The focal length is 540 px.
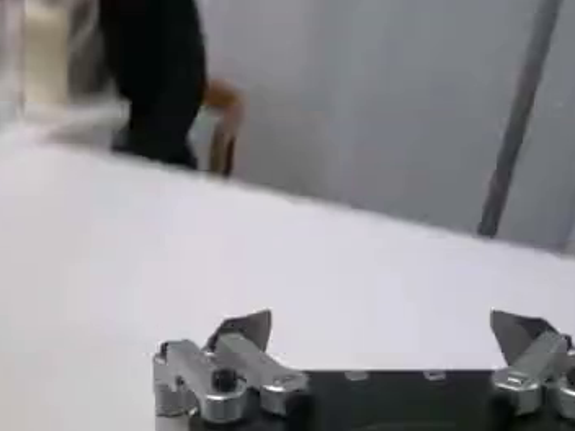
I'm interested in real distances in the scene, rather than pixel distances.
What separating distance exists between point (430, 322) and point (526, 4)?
5.266 feet

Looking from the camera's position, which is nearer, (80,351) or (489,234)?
(80,351)

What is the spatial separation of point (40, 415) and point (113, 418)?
0.113 ft

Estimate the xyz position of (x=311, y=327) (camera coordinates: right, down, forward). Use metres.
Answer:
(0.018, 0.081, 0.397)

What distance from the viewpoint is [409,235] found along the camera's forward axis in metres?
0.60

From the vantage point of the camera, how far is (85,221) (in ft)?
1.66

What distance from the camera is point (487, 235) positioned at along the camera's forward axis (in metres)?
1.90

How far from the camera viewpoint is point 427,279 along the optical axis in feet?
1.64

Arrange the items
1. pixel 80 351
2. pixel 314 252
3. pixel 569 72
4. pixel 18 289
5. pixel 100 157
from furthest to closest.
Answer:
pixel 569 72, pixel 100 157, pixel 314 252, pixel 18 289, pixel 80 351

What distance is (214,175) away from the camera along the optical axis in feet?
4.09

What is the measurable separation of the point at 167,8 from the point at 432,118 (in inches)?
44.77

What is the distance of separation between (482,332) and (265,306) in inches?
6.94

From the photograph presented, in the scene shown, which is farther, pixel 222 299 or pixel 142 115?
pixel 142 115

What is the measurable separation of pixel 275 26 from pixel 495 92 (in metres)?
0.79

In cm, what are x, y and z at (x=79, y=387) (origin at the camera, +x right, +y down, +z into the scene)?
(-11.1, 9.3, 31.0)

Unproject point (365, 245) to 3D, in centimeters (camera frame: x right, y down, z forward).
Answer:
(8.1, 3.1, 55.3)

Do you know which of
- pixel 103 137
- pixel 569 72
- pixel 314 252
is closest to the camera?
pixel 314 252

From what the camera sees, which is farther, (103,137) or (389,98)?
(389,98)

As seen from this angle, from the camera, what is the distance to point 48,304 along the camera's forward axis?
0.38 metres

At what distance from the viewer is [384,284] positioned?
477 millimetres

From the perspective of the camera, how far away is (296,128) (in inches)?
75.72

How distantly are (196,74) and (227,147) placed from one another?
0.40 meters

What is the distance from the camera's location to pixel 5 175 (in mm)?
575
